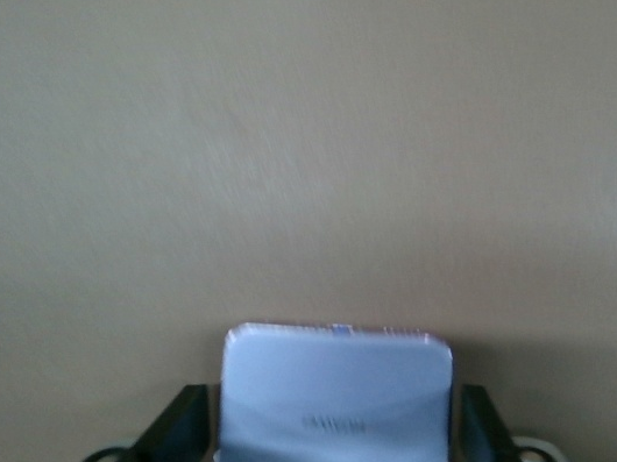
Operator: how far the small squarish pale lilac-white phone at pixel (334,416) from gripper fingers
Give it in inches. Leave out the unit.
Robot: 1.2
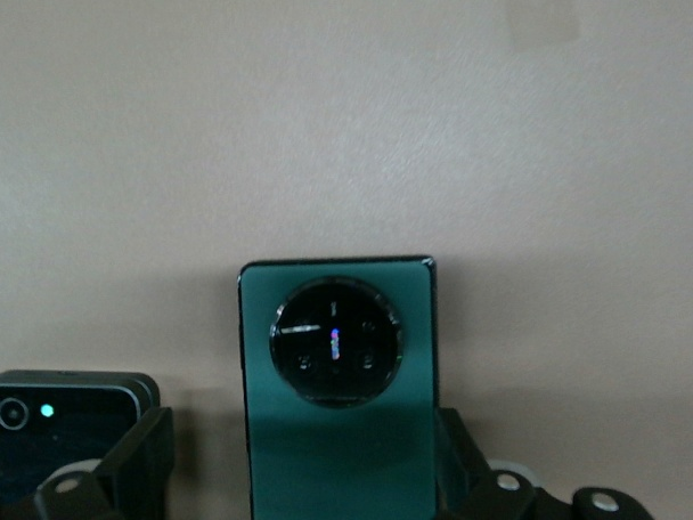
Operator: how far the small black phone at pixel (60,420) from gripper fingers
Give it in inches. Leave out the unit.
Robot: 3.5
